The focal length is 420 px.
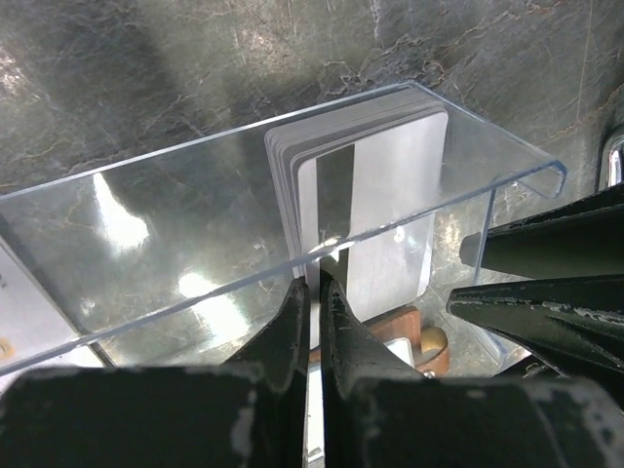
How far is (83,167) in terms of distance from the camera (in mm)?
119

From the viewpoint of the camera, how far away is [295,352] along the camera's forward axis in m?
0.084

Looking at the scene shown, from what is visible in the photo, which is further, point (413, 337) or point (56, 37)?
point (413, 337)

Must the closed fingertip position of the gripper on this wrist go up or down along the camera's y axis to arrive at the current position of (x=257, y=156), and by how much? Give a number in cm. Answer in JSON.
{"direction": "up", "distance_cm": 4.4}

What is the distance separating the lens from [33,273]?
0.132 m

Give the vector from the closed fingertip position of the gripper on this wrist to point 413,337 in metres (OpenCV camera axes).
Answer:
(0.052, 0.035, 0.070)

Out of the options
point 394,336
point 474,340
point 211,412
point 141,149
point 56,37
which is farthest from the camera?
point 474,340

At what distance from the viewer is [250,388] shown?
33 millimetres

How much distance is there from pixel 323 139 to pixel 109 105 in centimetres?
6.1

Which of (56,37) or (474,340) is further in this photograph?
(474,340)

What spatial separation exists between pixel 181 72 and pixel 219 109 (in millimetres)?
14

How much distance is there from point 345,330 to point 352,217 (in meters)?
0.050

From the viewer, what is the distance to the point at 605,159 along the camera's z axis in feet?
0.660

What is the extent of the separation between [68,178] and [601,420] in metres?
0.129

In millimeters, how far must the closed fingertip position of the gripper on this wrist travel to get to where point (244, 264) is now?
31

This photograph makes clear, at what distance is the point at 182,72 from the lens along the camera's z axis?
0.373ft

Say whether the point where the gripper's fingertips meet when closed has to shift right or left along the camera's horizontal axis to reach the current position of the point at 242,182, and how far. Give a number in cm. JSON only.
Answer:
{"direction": "left", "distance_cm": 2.5}

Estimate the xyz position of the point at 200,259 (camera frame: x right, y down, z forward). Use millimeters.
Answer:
(-40, 9, 152)

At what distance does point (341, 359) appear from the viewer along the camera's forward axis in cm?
7.9

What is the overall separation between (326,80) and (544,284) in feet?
0.298

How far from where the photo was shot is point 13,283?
129 mm

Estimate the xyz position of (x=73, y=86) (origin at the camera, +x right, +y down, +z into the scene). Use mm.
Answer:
(-59, -37, 106)

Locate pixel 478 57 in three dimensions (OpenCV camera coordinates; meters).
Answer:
(0.058, -0.062, 0.145)

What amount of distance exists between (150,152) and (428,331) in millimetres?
176

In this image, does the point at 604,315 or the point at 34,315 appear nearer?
the point at 604,315

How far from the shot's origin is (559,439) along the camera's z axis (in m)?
0.029

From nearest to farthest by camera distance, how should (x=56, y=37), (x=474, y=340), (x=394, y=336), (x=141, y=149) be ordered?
1. (x=56, y=37)
2. (x=141, y=149)
3. (x=394, y=336)
4. (x=474, y=340)
